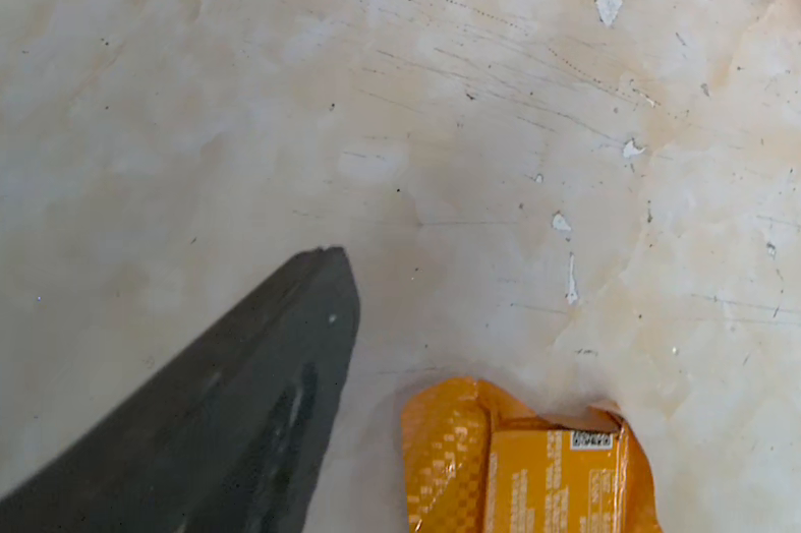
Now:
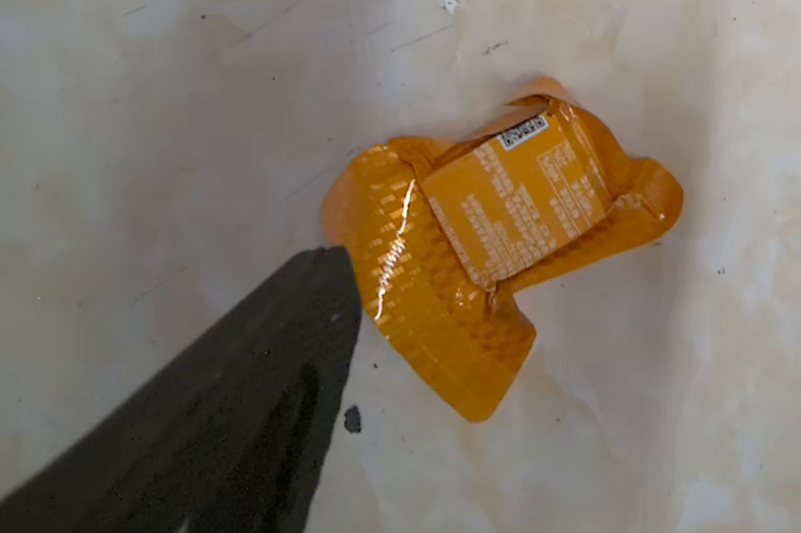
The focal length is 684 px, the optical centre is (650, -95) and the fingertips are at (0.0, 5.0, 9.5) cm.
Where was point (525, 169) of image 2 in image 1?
[577, 475]
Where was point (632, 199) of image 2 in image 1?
out of view
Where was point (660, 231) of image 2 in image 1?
out of view
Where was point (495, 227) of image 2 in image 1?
[527, 512]
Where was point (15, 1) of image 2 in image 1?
[283, 96]
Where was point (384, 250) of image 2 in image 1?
[438, 472]
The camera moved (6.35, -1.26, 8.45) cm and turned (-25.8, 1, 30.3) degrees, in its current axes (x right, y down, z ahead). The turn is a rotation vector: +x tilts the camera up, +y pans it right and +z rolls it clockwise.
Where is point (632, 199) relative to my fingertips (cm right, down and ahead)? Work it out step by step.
Match in image 1: out of view, so can't triangulate
Depth: about 17.3 cm
Right of the camera: about -0.5 cm
Down from the camera: about 7.0 cm
From the fingertips = (right, down, depth) - fingertips = (-0.5, 7.0, 17.3) - (0.0, 5.0, 9.5) = (-0.5, 2.0, 7.8) cm
Between the fingers? no
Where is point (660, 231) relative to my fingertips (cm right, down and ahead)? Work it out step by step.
Match in image 1: out of view, so can't triangulate
Depth: about 17.1 cm
Right of the camera: about 0.2 cm
Down from the camera: about 7.7 cm
From the fingertips = (right, down, depth) - fingertips = (0.2, 7.7, 17.1) - (0.0, 5.0, 9.5) = (0.2, 2.7, 7.6) cm
Between the fingers? no
